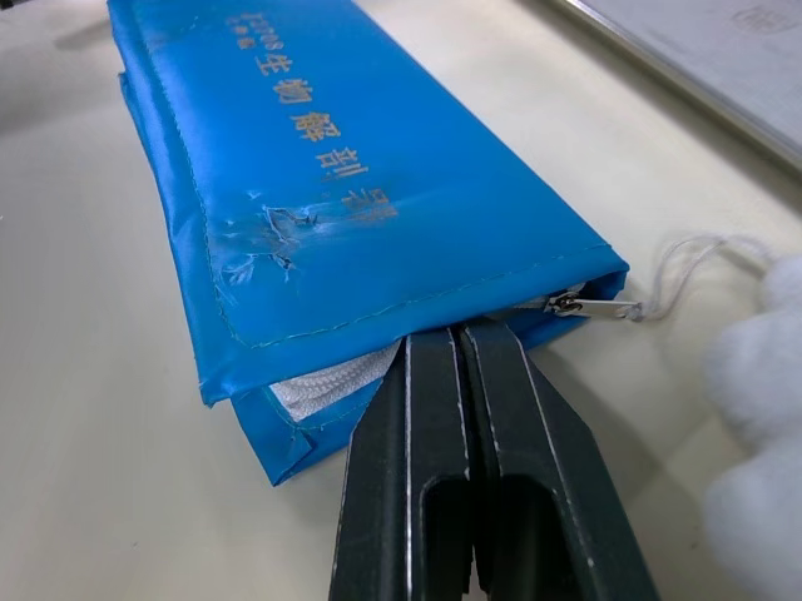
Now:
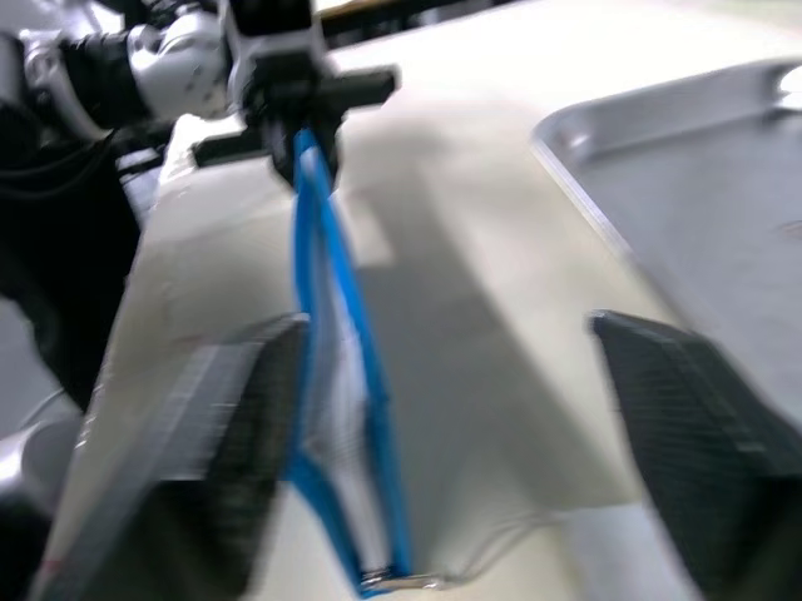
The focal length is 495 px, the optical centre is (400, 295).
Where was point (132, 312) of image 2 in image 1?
out of view
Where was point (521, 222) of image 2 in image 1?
[440, 21]
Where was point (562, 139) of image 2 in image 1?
out of view
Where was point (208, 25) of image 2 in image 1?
out of view
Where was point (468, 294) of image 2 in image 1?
hidden
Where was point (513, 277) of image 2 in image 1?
[449, 82]
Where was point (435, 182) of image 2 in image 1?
out of view
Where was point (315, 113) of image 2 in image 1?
out of view
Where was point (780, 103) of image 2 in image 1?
out of view
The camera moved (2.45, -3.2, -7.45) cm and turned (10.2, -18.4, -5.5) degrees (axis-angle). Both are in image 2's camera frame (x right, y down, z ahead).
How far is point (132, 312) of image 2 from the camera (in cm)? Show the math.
In image 1: out of view, so can't triangulate
Estimated depth ~ 29.3 cm
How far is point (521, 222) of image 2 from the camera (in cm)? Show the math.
In image 1: (440, 21)
Lens distortion: small
With the camera's turn undone = (440, 21) rotated by (-10.2, 18.4, 5.5) degrees = (623, 122)
Disparity in x = 623 - 521 = 102 px
Pixels from centre = 623 - 400 = 223 px
Depth = (focal length * move right - pixels from centre * move ahead) / disparity = (495 * 2.45 - 223 * (-7.45)) / 102 = (1212.75 - (-1661.35)) / 102 = 2874.1 / 102 = 28.2 cm
